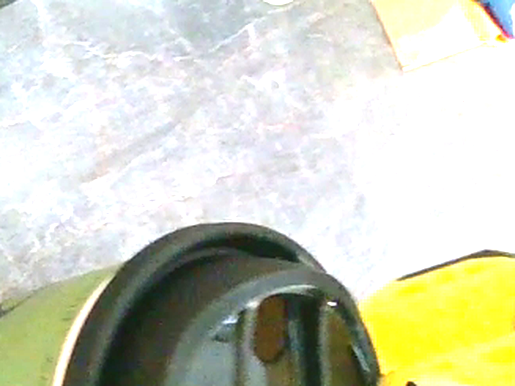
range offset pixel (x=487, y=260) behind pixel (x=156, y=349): 9.6 cm
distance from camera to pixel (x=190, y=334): 12.2 cm
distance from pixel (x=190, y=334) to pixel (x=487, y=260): 13.1 cm
